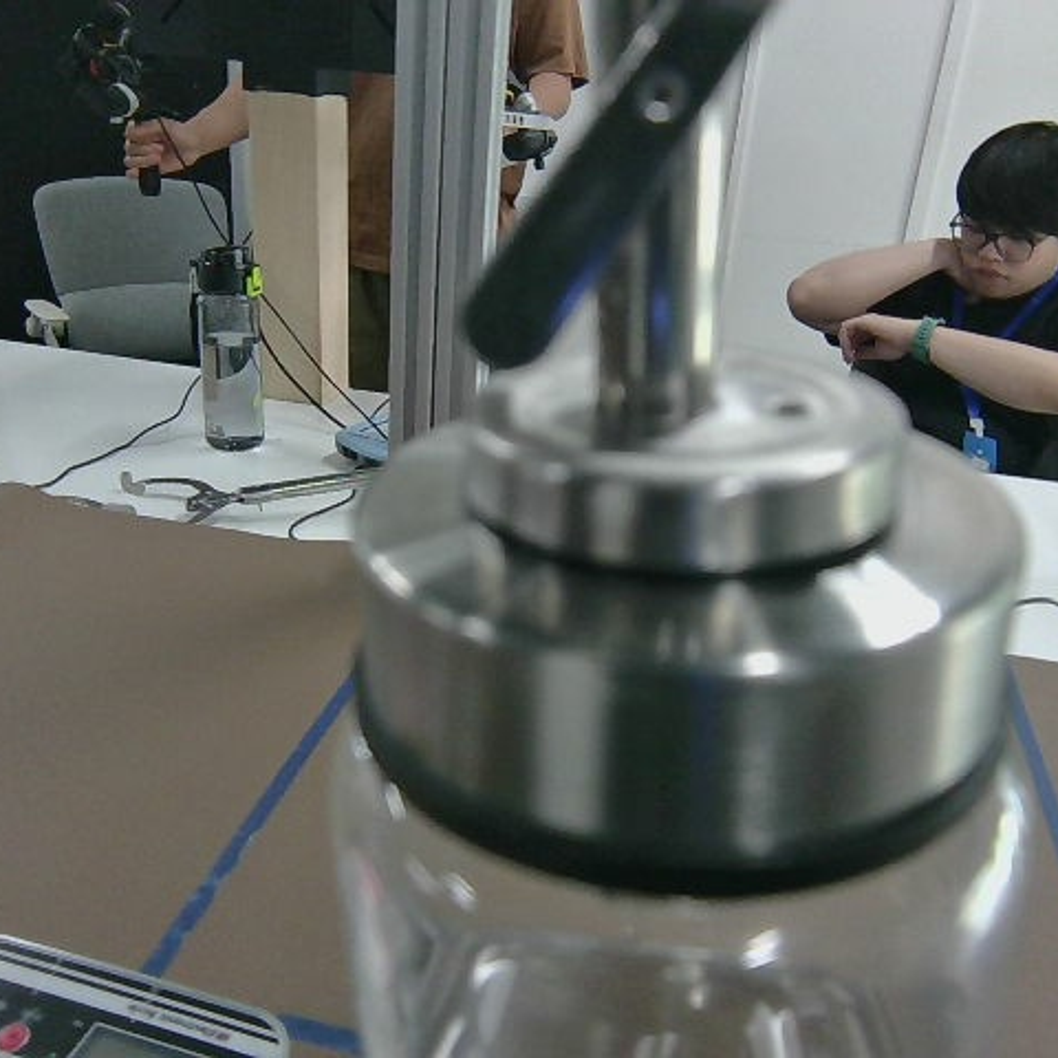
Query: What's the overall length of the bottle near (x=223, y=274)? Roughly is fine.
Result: Maybe 23 cm.
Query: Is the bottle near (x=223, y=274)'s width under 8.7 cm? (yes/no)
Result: Yes.
